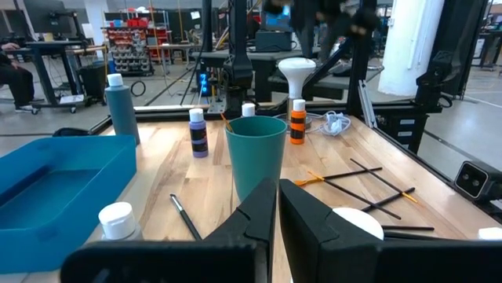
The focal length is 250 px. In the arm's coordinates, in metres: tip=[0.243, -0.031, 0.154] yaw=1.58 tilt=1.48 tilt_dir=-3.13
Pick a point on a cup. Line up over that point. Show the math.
Cup: pixel (255, 153)
Spot straight below the gripper: below the image
Offset right in the image ≈ -0.009 m
Offset up in the image ≈ 0.193 m
Image right, in the arm's axes = (cos(yaw), sin(yaw)) = (cos(1.58), sin(1.58)) = (-0.009, 1.000)
Image up, in the arm's axes = (-sin(yaw), cos(yaw)) = (-1.000, -0.009)
Move = offset right * image right + offset up * image up = -0.009 * (-0.009, 1.000) + 0.193 * (-1.000, -0.009) = (-0.193, -0.011) m
Goal = tip + move = (0.243, -0.031) + (-0.193, -0.011) = (0.050, -0.042) m
Distance to move = sqrt((-0.193)^2 + (-0.011)^2) = 0.193 m
Lined up before the move (within 0.02 m)? 0.193 >= 0.02, so no
